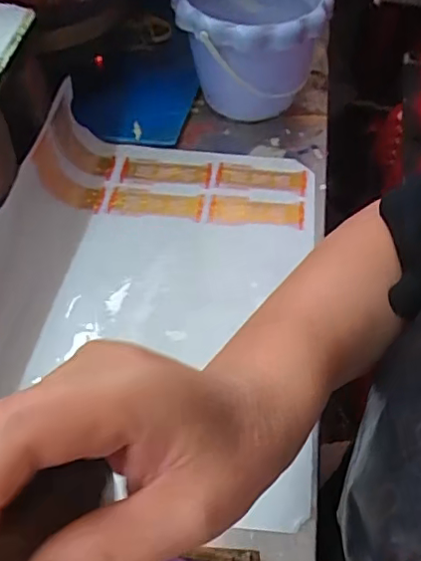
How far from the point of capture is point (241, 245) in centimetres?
53.8

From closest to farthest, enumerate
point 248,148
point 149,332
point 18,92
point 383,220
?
point 383,220 < point 149,332 < point 18,92 < point 248,148

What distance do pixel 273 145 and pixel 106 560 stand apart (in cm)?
55.5

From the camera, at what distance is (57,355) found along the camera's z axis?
464mm

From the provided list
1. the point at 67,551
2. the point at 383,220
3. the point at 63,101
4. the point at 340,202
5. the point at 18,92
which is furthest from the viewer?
the point at 340,202

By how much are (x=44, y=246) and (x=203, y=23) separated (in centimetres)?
26.9

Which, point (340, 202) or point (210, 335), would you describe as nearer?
point (210, 335)

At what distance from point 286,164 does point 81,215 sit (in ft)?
0.735

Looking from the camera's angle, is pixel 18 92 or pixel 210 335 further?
pixel 18 92

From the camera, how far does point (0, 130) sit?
475mm

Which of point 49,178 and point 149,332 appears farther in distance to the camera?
point 49,178

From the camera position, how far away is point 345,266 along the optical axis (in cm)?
33.3

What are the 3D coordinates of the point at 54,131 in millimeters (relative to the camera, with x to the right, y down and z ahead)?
(-147, -138, 572)

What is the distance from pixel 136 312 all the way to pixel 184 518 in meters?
0.317

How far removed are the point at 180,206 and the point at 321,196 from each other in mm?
146

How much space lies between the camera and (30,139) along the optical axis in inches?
21.26

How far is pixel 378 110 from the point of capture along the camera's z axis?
56.64 inches

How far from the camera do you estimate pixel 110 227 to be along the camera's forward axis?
0.547 meters

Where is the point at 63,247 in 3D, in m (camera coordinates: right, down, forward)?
(-0.141, -0.029, 0.561)

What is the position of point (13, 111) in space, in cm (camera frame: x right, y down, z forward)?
(-16.3, -13.7, 50.7)

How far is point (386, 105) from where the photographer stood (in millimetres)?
1432

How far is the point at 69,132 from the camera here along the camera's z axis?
59.6 cm

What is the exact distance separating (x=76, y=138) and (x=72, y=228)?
0.310 feet
